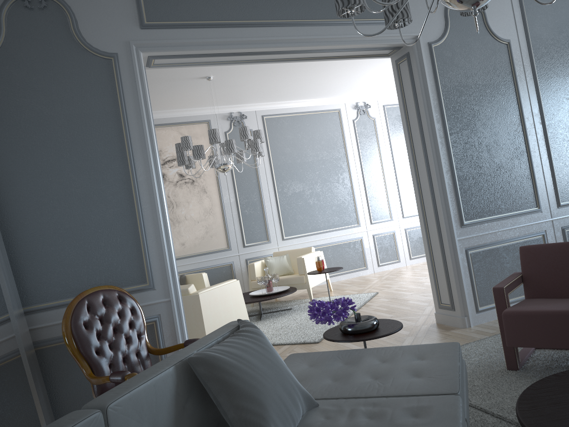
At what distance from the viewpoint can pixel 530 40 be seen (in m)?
4.13

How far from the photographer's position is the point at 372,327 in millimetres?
2457

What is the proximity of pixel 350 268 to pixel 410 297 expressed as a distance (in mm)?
2242

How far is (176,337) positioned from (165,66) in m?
1.78

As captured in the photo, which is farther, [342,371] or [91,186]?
[91,186]

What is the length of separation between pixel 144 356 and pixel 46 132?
1.38 metres

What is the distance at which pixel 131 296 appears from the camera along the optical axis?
2808 mm

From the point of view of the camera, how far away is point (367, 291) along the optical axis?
6052mm

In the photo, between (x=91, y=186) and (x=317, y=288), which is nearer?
(x=91, y=186)

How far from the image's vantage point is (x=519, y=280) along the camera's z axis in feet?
9.51

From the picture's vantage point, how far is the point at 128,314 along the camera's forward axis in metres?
2.69

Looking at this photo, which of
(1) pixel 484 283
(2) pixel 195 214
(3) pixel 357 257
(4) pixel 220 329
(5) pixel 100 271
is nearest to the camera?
(4) pixel 220 329

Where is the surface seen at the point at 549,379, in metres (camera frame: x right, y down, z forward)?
(1.02, 0.67, 1.90)

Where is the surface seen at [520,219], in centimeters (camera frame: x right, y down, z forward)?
(189, 12, 394)

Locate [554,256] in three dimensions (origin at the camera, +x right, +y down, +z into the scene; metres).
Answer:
(1.55, 0.30, 2.83)

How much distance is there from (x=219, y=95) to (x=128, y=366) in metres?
4.38

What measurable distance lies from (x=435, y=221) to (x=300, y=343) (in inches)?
57.6

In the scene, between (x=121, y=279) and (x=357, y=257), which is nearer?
(x=121, y=279)

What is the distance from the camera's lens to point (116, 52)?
299cm

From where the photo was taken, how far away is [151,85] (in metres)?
5.48

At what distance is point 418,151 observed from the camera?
388 centimetres

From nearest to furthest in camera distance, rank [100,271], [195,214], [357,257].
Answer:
[100,271] < [195,214] < [357,257]

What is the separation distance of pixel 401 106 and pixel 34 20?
8.77 feet
